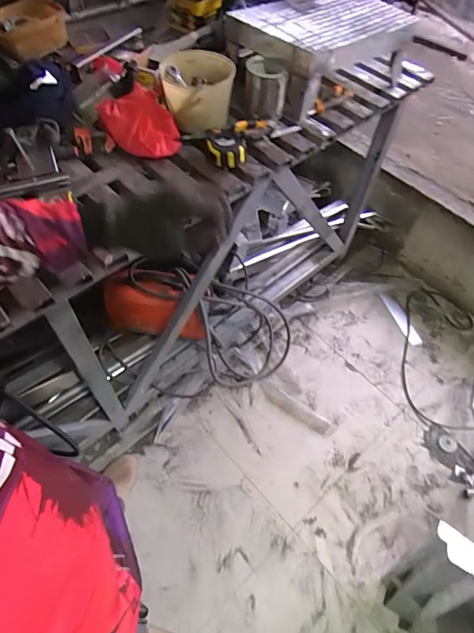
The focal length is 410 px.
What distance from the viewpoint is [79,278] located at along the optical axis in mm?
711

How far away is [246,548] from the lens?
4.104 feet

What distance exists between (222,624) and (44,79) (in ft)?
4.620

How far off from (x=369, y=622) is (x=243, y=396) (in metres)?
0.765

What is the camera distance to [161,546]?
1222 millimetres

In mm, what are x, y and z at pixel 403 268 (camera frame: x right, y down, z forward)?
(778, -225, 1905)

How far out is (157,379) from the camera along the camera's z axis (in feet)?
4.360

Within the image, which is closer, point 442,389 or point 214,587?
point 214,587

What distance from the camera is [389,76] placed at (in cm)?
116.0

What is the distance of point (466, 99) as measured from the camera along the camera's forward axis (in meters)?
2.175

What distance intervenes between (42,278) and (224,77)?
0.579 metres

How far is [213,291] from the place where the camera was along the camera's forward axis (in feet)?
4.652

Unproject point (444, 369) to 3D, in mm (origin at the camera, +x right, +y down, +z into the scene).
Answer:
(832, 212, 1634)

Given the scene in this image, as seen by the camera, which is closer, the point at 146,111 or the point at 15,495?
the point at 15,495

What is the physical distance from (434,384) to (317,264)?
662 mm

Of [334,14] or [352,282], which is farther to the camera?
[352,282]

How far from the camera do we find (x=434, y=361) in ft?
5.446

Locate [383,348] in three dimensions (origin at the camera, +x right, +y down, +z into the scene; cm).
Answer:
(60.1, 13.3, 167.8)

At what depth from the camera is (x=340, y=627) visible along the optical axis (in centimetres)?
116.2

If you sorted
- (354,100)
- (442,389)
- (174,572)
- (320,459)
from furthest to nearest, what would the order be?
(442,389) > (320,459) > (174,572) > (354,100)

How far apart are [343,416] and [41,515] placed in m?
1.303

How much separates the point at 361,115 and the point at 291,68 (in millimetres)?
255

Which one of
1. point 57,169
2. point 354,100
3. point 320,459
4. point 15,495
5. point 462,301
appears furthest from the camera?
point 462,301
